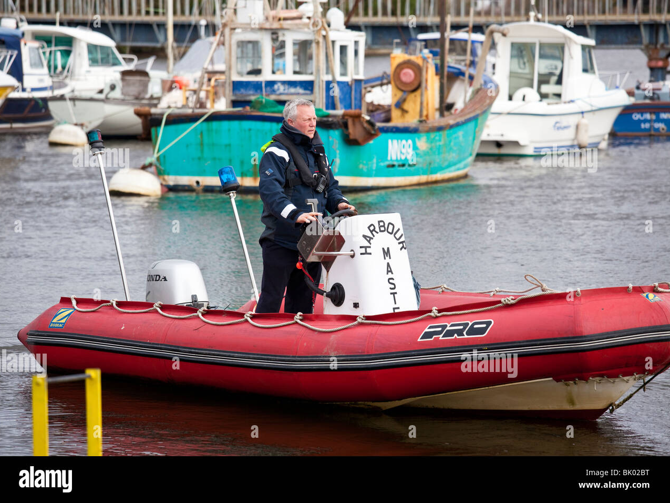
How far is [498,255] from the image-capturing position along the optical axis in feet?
36.8

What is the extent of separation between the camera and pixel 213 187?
52.3 ft

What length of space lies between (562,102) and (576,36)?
5.09ft

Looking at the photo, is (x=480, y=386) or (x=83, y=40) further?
(x=83, y=40)

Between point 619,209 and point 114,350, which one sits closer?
point 114,350

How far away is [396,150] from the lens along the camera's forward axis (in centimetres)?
1622

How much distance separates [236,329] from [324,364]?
2.24 ft

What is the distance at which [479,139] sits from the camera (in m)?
18.7

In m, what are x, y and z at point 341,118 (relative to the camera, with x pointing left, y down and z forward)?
(-0.09, -1.96, 14.87)

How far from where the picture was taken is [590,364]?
5353 millimetres

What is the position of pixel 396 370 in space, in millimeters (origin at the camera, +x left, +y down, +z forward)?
(-348, 672, 5692)

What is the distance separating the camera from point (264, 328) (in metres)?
6.08

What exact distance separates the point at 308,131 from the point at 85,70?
1051 inches

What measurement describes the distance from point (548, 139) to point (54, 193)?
11005 mm

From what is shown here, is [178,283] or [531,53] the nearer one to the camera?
[178,283]

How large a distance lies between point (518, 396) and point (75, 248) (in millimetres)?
7330

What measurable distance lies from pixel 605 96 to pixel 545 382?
63.2 feet

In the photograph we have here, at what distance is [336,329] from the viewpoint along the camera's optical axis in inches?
230

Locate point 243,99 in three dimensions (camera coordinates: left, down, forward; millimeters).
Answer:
(1524, -2512, 16639)

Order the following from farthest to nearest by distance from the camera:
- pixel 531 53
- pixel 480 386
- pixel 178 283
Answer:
pixel 531 53 → pixel 178 283 → pixel 480 386

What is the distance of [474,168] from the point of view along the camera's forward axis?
2024cm

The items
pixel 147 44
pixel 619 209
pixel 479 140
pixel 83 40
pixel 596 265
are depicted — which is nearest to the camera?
pixel 596 265

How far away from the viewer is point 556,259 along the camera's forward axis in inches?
434
